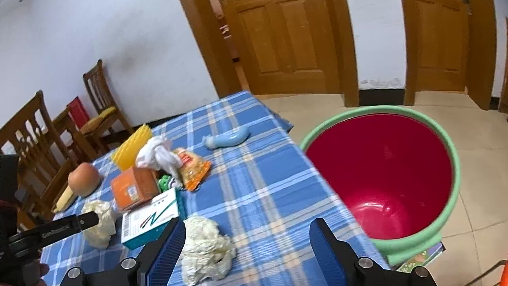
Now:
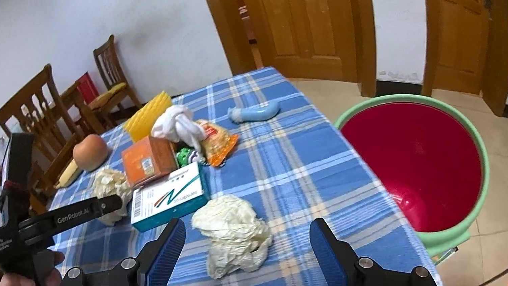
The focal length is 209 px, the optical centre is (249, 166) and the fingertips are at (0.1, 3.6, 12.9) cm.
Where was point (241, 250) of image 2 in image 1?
[205, 260]
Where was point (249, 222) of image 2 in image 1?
[213, 237]
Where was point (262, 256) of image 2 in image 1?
[226, 266]
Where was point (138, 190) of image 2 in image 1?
[127, 213]
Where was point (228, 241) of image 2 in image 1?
[194, 254]
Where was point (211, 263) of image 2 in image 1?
[184, 273]
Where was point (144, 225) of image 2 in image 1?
[132, 244]
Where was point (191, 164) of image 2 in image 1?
[171, 189]
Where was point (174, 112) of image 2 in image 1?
[154, 143]
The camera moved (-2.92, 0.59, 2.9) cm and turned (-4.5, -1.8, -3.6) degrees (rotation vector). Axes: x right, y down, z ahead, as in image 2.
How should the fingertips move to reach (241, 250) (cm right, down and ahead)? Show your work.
In image 1: (205, 260)
Lens distortion: too large to triangulate
Depth by eye ≈ 13.0 cm
Right of the camera ≈ -0.5 cm
Down from the camera ≈ 5.5 cm
Offset = (right, down, depth) - fingertips = (-0.5, 5.5, 13.0) - (0.1, 3.6, 12.9) = (-0.6, 1.9, 0.1) cm
Between the fingers? no
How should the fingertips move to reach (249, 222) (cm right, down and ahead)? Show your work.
In image 1: (213, 237)
Lens distortion: too large to triangulate
Depth by eye ≈ 14.1 cm
Right of the camera = (x - centre x) × depth / focal length = (249 - 249) × 14.1 / 209 = 0.0 cm
Down from the camera = (y - centre y) × depth / focal length = (222 - 166) × 14.1 / 209 = 3.8 cm
Offset = (right, down, depth) - fingertips = (0.0, 3.8, 14.1) - (0.1, 3.6, 12.9) = (-0.1, 0.2, 1.2) cm
Between the fingers? maybe
